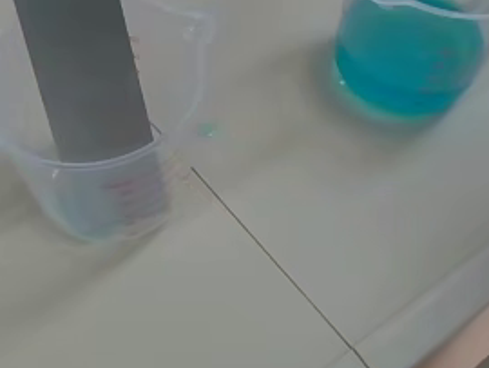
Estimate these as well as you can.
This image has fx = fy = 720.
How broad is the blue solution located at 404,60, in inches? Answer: 2.8
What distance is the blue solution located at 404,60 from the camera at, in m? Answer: 0.351
